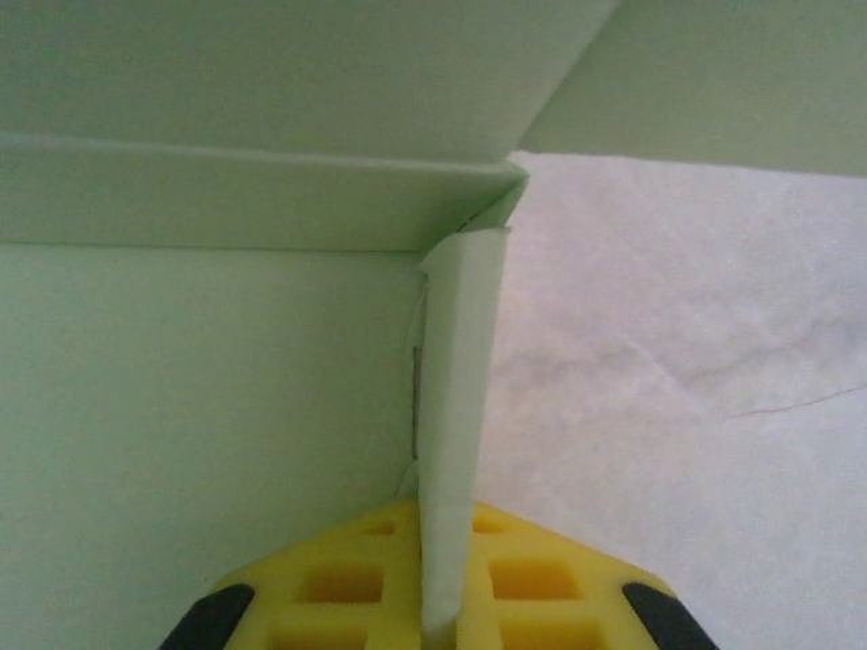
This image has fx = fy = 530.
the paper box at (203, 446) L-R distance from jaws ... left 3.7 cm
